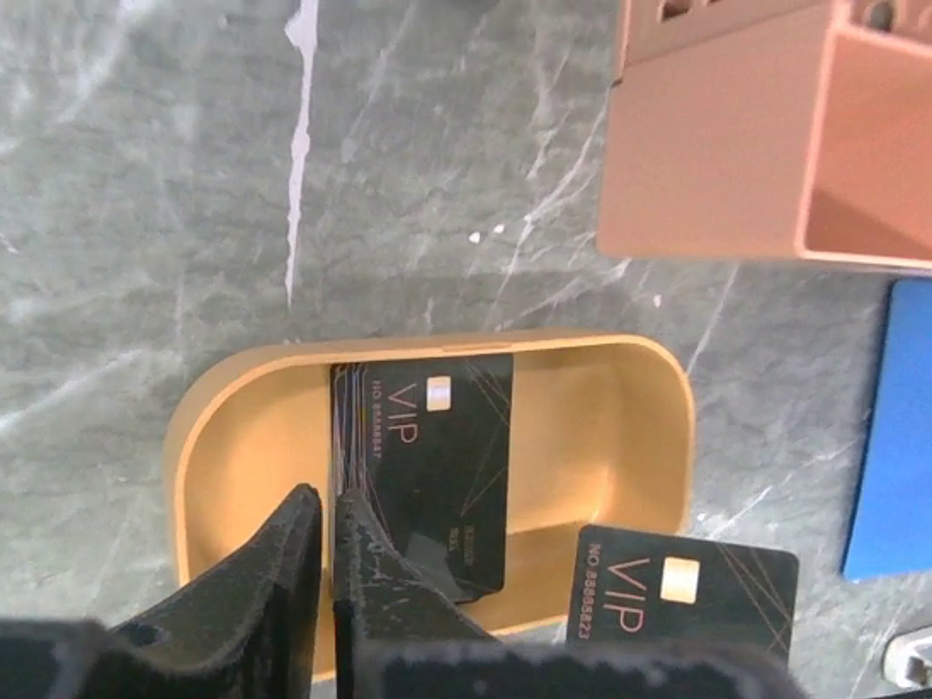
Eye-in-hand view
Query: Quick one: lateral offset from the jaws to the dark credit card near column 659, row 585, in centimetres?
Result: 8.3 centimetres to the right
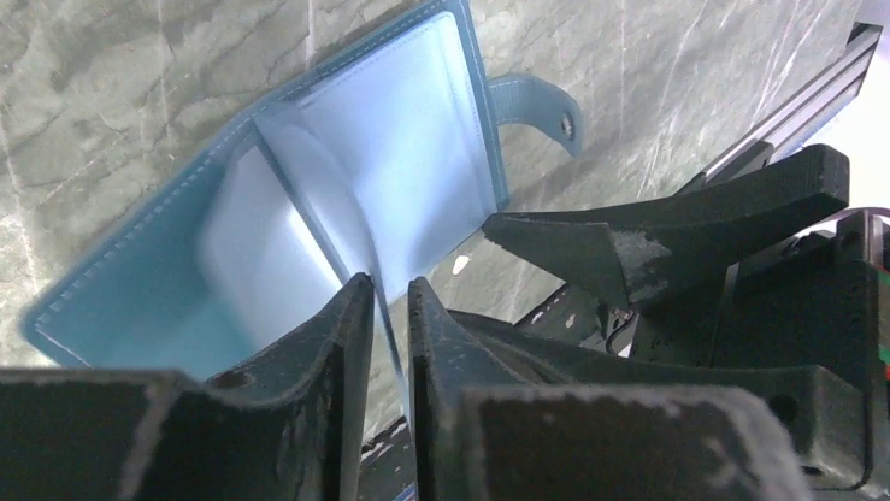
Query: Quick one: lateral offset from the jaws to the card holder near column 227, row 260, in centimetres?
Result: 5.2 centimetres to the left
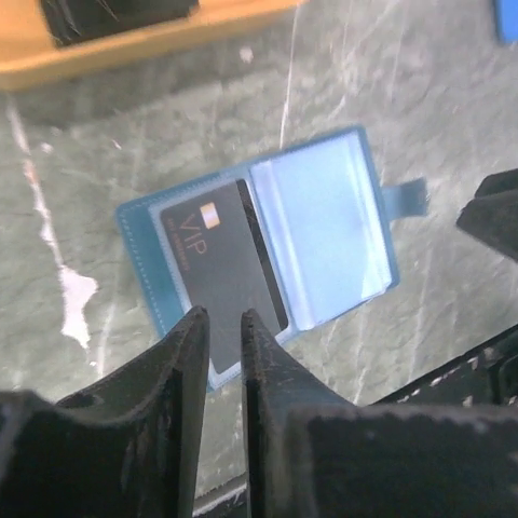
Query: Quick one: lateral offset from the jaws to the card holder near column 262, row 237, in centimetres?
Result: 1.5 centimetres to the right
